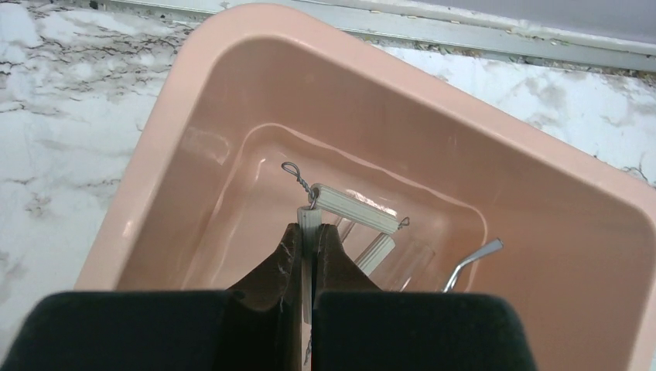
Is the pink plastic tub at pixel (480, 131) nearer than 0.094 m to the camera or not? no
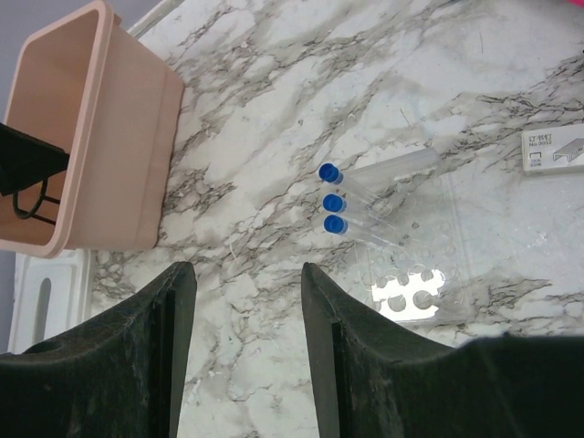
Is the point at (571, 210) nearer than 0.59 m to the camera or not? yes
